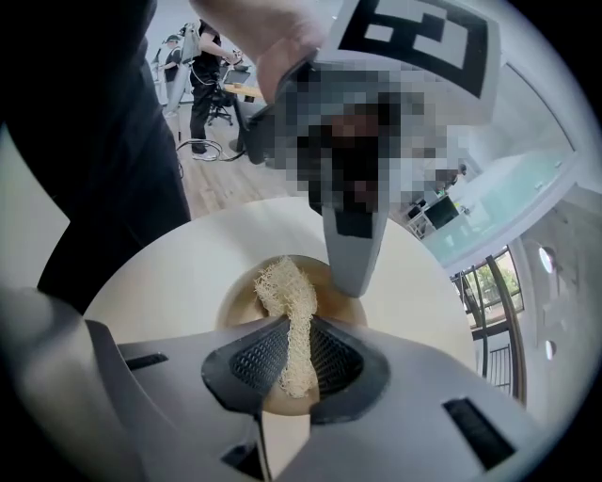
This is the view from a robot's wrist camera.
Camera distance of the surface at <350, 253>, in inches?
4.2 inches

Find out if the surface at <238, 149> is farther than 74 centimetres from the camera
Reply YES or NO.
YES

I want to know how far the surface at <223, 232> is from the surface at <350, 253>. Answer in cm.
14.6 centimetres

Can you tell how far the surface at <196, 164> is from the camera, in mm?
1149 millimetres

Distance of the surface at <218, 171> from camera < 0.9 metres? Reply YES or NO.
NO

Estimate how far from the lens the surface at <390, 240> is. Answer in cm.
29.8 centimetres

